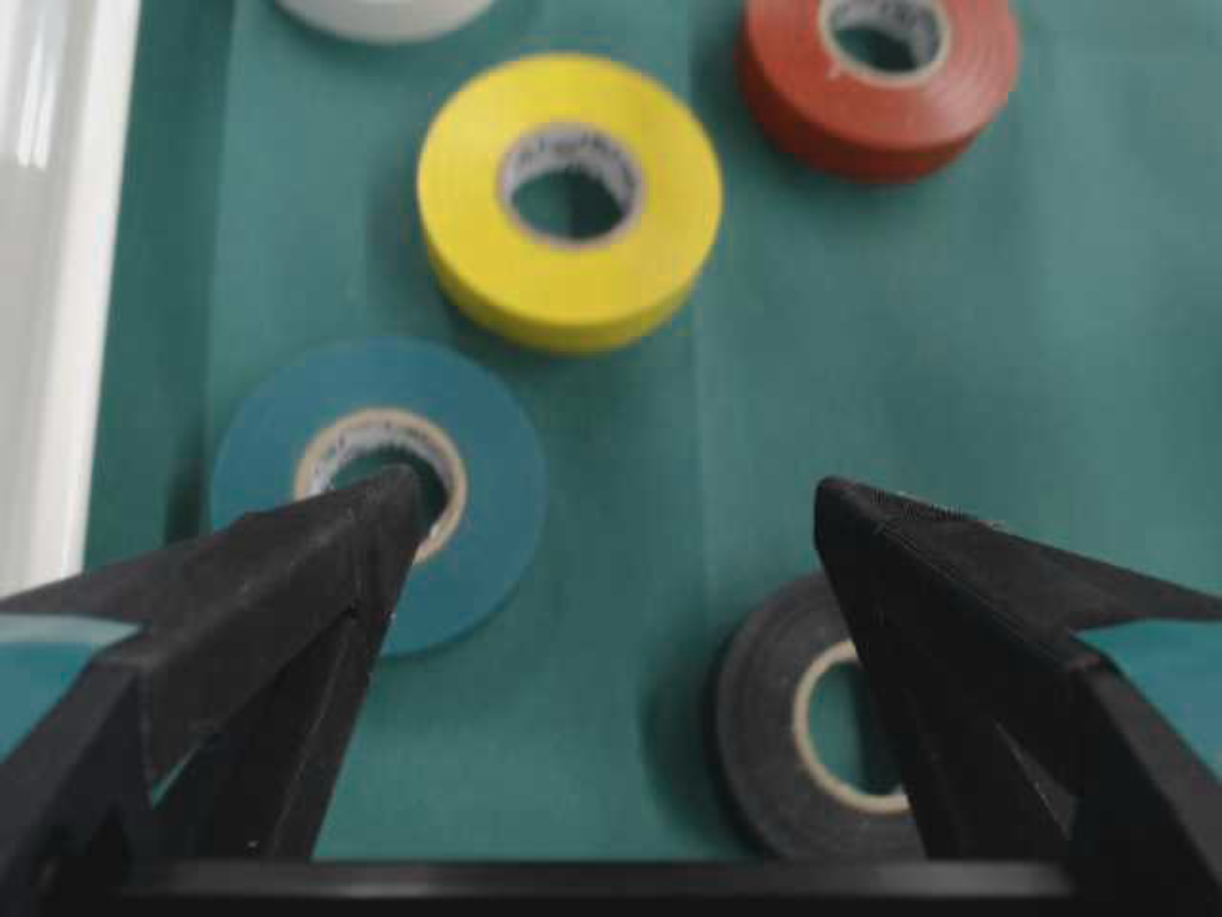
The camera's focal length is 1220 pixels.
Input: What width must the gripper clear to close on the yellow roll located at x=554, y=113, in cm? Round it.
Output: My estimate is 7 cm.
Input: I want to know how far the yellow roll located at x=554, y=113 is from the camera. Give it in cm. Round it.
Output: The camera is 30 cm from the yellow roll located at x=554, y=113.
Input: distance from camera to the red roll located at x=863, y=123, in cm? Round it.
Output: About 31 cm from the camera.
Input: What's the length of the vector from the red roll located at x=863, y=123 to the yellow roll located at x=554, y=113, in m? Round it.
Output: About 0.08 m, straight-line.
